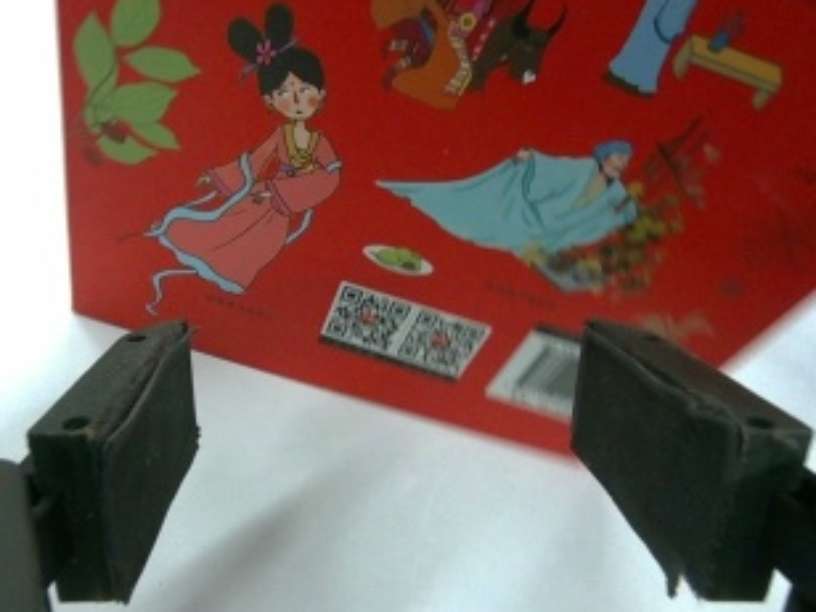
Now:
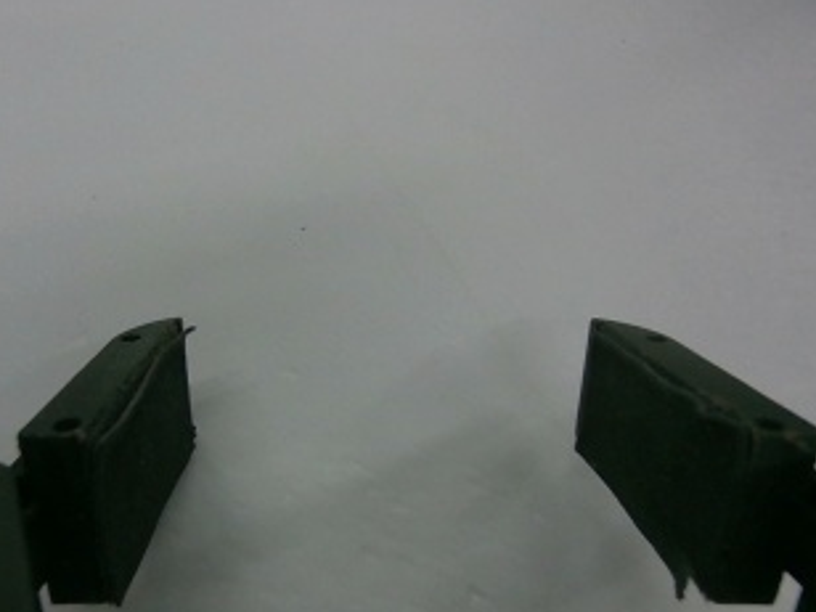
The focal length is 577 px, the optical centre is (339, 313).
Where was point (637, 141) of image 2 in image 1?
hidden
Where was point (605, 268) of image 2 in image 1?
hidden
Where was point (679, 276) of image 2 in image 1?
hidden
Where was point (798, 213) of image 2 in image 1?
hidden
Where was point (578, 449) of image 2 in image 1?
on the gripper
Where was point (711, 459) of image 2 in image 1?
on the gripper
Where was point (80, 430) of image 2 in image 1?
on the gripper
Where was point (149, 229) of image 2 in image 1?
out of view
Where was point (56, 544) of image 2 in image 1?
on the gripper
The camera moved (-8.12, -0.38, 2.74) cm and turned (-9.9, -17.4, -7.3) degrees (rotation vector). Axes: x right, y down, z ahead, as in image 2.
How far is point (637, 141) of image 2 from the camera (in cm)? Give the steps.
Match in image 1: hidden, so can't triangulate
Estimated depth ≈ 17.0 cm
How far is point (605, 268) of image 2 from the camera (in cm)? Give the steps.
Match in image 1: hidden, so can't triangulate
Estimated depth ≈ 14.1 cm
